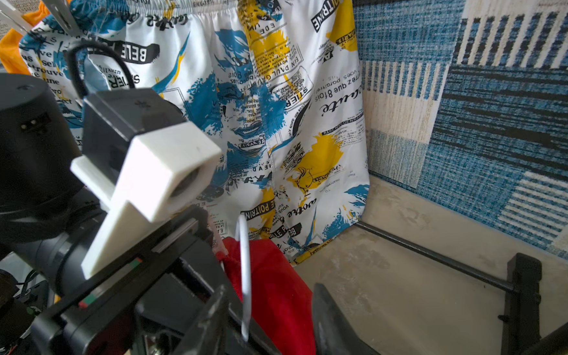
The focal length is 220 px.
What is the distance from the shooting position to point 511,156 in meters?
0.380

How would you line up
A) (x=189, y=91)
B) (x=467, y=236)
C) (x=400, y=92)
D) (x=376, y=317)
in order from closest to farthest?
(x=189, y=91) → (x=376, y=317) → (x=467, y=236) → (x=400, y=92)

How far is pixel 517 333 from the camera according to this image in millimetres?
293

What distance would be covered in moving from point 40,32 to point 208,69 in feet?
0.495

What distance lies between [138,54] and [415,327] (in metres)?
0.474

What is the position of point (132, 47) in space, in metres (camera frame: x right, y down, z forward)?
(-0.153, -0.122, 0.208)

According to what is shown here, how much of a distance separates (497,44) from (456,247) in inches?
11.87

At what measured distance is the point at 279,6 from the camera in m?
0.278

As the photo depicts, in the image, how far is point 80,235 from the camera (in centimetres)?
12.9

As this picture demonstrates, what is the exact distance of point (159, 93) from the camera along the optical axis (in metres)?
0.226

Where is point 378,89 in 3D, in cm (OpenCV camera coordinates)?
(20.6, -18.2, 49.3)

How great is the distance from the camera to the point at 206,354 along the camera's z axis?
0.062m

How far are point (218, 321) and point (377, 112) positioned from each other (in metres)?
0.538

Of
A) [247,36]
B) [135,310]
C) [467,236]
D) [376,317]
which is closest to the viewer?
[135,310]

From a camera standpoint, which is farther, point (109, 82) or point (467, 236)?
point (467, 236)

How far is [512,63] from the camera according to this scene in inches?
12.99

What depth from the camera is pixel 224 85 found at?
1.002ft

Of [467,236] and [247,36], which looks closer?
[247,36]

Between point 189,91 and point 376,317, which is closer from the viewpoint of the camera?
point 189,91

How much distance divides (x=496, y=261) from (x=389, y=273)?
16.8 cm

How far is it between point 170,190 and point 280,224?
1.272 ft

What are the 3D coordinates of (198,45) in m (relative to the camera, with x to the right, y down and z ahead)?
(-0.097, -0.139, 0.240)

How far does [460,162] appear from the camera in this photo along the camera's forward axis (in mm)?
439
